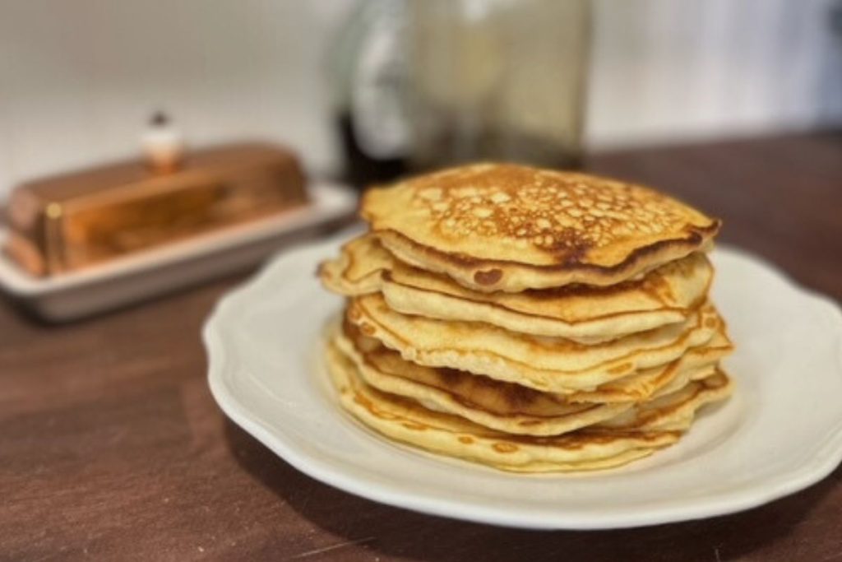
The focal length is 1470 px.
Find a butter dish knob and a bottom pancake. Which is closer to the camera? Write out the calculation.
Butter dish knob: pixel (163, 144), depth: about 72.6 cm
Bottom pancake: pixel (486, 439), depth: about 51.6 cm
Comparison: 51.6 < 72.6
Closer to the camera: bottom pancake
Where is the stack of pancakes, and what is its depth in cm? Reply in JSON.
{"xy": [528, 318], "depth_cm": 50.3}
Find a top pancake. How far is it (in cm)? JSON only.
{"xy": [533, 226], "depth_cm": 52.8}
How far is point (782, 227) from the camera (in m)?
0.831
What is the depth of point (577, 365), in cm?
50.6
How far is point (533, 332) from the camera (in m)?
0.503
